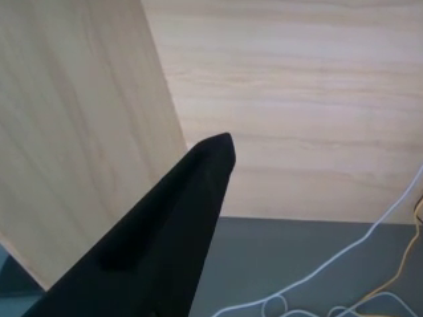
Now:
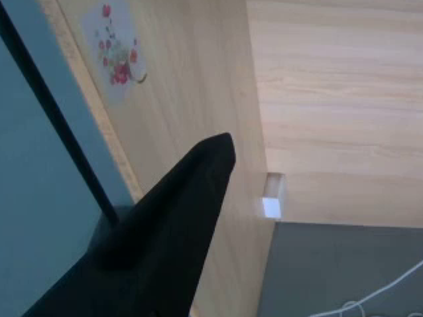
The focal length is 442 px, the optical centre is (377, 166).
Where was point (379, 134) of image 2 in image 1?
[296, 126]
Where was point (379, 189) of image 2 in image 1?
[308, 182]
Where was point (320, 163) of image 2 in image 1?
[244, 155]
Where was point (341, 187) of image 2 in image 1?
[269, 180]
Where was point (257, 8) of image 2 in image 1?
[152, 0]
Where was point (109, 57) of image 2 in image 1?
out of view
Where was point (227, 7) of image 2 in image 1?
out of view
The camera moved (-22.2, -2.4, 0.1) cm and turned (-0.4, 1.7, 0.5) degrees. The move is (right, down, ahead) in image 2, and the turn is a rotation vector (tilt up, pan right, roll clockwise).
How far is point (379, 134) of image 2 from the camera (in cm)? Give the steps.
Same point in image 1: (296, 126)
Lens distortion: small
Without the rotation = (296, 126) rotated by (0.4, -1.7, -0.5) degrees = (282, 123)
Parallax in x = 282 - 379 = -97 px
Pixels from centre = 282 - 377 = -95 px
Depth = (focal length × move right - pixels from centre × move ahead) / parallax = (442 × (-22.2) - (-95) × 0.1) / (-97) = (-9812.4 - (-9.5)) / (-97) = -9802.9 / (-97) = 101.1 cm
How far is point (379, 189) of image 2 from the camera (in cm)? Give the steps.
Same point in image 1: (308, 182)
Lens distortion: small
Without the rotation = (308, 182) rotated by (0.4, -1.7, -0.5) degrees = (295, 180)
Parallax in x = 295 - 379 = -84 px
Pixels from centre = 295 - 377 = -82 px
Depth = (focal length × move right - pixels from centre × move ahead) / parallax = (442 × (-22.2) - (-82) × 0.1) / (-84) = (-9812.4 - (-8.2)) / (-84) = -9804.2 / (-84) = 116.7 cm
